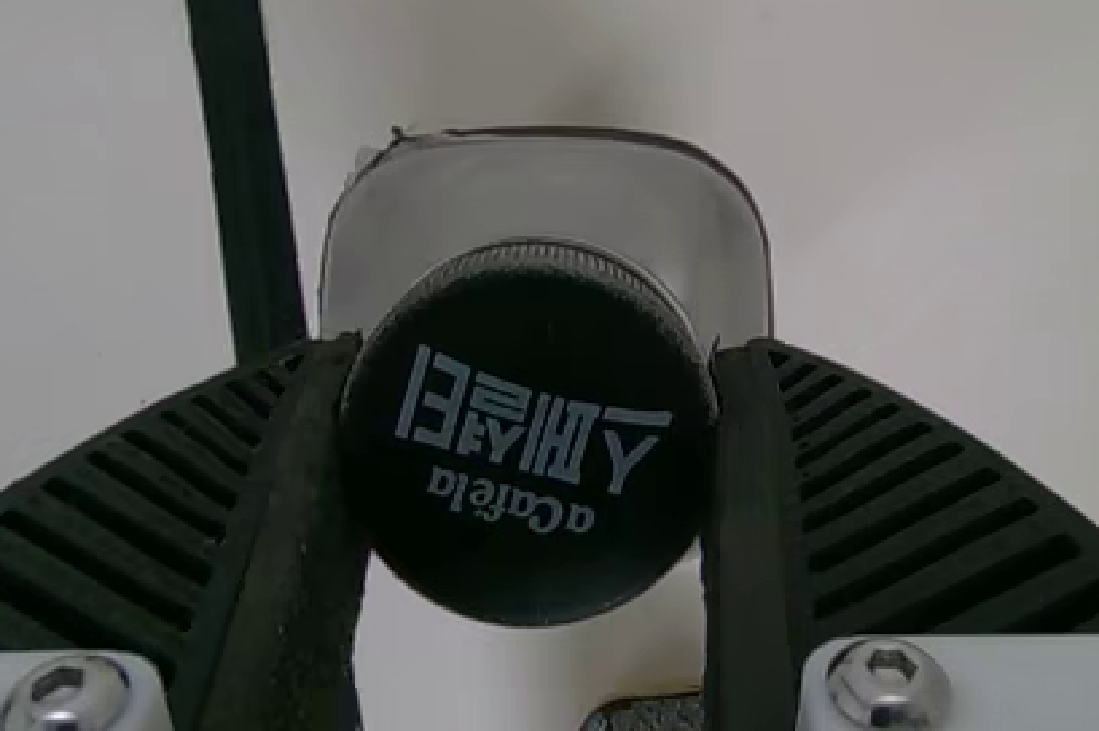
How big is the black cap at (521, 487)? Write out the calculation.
Physical size ~ 3.9 cm
Endpoints: (514, 623), (536, 245)
Size in the image = sqrt((536 - 514)**2 + (623 - 245)**2) = 379 px
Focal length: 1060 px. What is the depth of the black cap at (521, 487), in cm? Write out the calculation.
Distance from the camera = focal length * physical size / size in the image = 1060 * 3.9 / 379 = 10.9 cm
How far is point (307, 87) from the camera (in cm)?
27.7
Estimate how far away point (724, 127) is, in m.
0.283
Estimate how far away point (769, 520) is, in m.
0.089
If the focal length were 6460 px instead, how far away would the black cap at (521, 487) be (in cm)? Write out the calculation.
Distance from the camera = focal length * physical size / size in the image = 6460 * 3.9 / 379 = 66.5 cm
